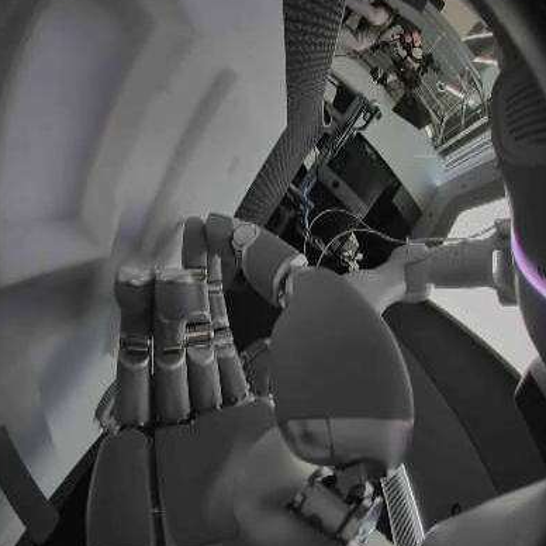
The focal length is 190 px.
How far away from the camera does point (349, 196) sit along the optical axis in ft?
3.172

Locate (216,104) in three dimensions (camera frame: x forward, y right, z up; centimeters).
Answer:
(8.3, -2.7, 7.1)

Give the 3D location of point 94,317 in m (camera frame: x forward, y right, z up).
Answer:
(0.076, -0.100, -0.018)

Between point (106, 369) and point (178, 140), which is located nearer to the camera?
point (178, 140)

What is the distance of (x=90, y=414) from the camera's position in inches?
4.14

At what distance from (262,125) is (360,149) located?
108.8 centimetres

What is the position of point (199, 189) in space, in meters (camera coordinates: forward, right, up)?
(0.124, -0.051, 0.048)

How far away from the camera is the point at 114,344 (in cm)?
11.0

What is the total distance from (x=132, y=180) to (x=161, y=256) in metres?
0.067

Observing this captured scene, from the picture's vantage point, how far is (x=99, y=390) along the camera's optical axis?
0.359 feet

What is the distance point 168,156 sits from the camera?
75 mm

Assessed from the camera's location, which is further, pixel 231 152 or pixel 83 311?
pixel 231 152

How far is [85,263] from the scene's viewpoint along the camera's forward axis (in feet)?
0.180

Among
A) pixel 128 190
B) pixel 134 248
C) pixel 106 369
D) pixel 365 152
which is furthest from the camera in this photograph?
pixel 365 152

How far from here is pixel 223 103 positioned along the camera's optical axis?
0.287 feet

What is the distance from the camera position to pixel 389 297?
39.3 cm

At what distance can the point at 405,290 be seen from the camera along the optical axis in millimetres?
398

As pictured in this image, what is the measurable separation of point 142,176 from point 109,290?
55mm

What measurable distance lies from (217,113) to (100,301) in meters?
0.105

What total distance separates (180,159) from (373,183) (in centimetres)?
114.2

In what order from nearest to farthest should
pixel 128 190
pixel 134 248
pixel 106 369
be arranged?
pixel 128 190 → pixel 134 248 → pixel 106 369

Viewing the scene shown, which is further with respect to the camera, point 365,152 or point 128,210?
point 365,152

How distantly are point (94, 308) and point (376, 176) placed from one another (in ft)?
3.993
